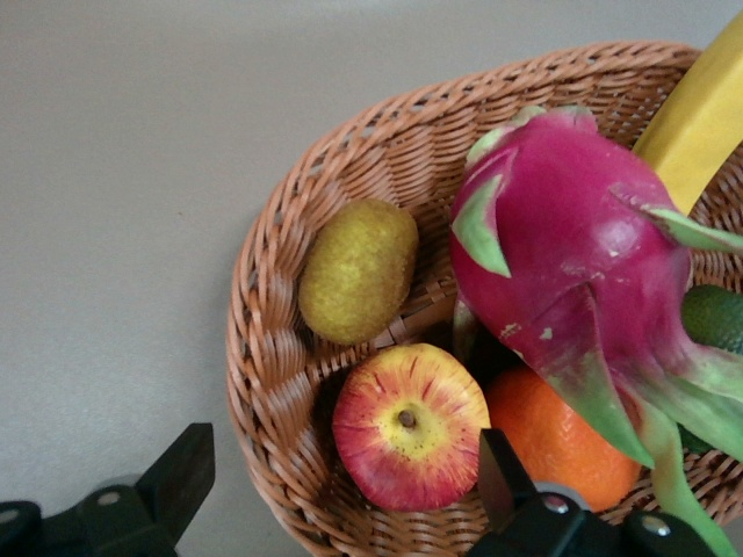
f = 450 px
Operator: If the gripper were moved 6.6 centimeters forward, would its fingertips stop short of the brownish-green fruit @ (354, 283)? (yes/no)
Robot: no
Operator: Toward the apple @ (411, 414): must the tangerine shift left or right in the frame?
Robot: left
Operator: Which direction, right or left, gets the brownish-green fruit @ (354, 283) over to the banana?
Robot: right
